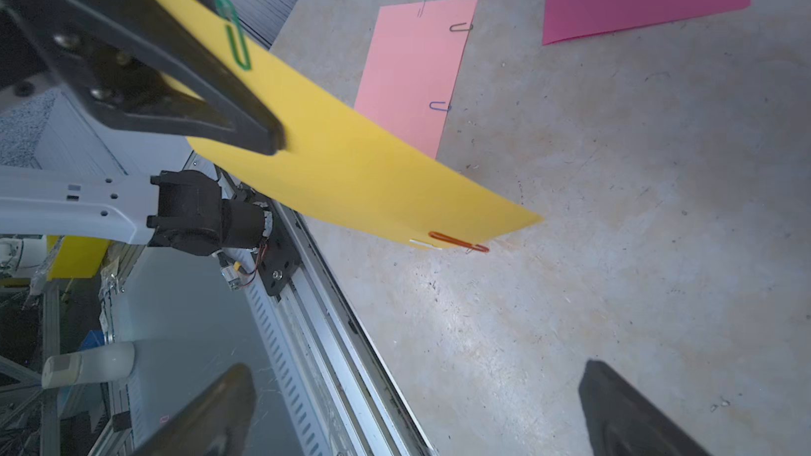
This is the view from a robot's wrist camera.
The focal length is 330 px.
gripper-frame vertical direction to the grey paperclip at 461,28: Up.
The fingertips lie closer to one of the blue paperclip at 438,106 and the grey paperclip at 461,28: the blue paperclip.
